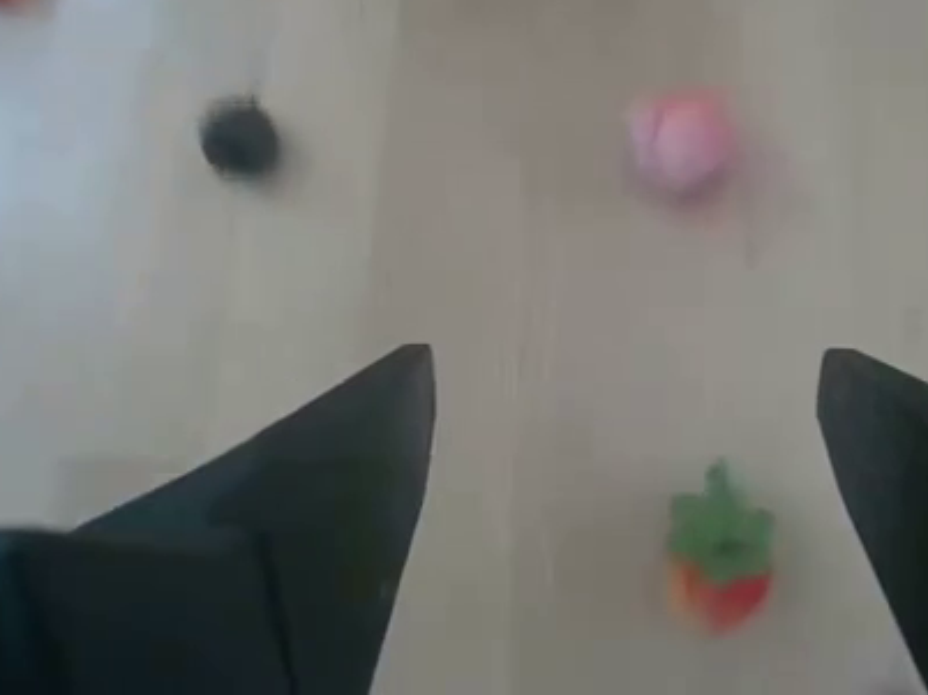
Does the strawberry near <719, 525> sit on the left-hand side of the gripper in this picture? Answer: Nope
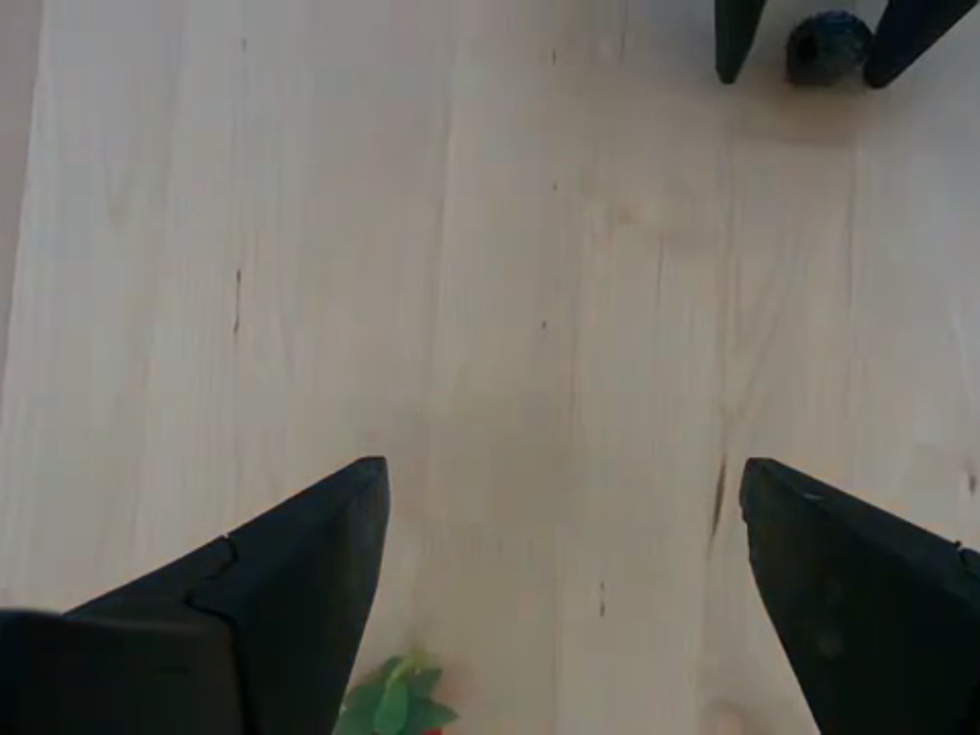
Does the leafy green potted plant near <393, 707> sit on the left-hand side of the gripper in this picture? Answer: Yep
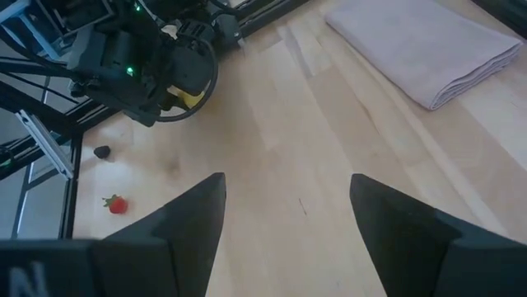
Does the strawberry near <116, 202> sit on the left-hand side of the gripper in this picture? Answer: Yep
